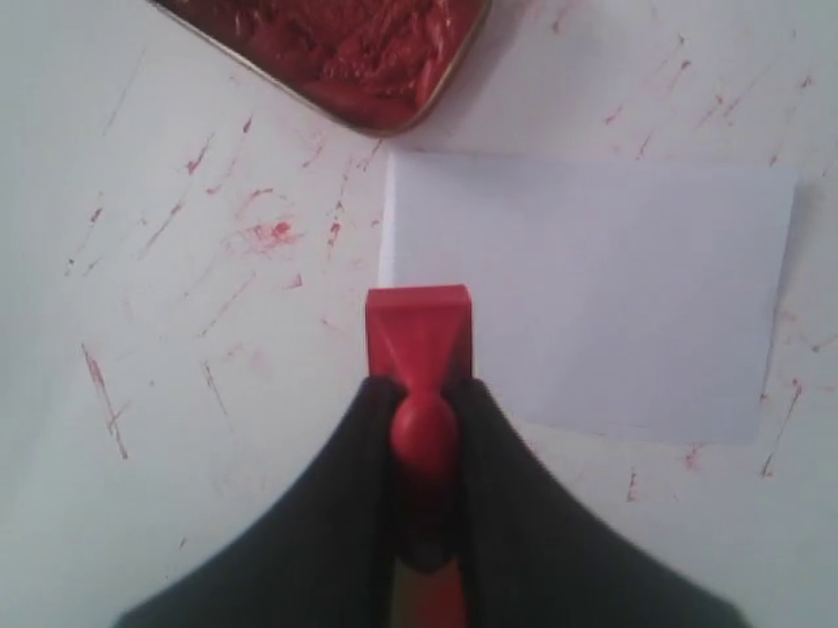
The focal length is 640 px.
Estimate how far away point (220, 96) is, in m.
0.25
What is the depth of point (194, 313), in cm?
26.4
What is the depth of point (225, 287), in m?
0.26
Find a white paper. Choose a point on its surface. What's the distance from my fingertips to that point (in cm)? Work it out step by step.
Where the fingertips would meet: at (426, 468), depth ≈ 12.0 cm
White paper: at (621, 280), depth ≈ 25.1 cm
Ahead = object depth − fingertip depth = 25.1 − 12.0 = 13.1 cm
Right of the fingertips ≈ 7.7 cm
Down from the fingertips ≈ -3.6 cm
Straight-line distance = √(ahead² + right² + down²) = √(13.1² + 7.7² + (-3.6)²) = 15.6 cm
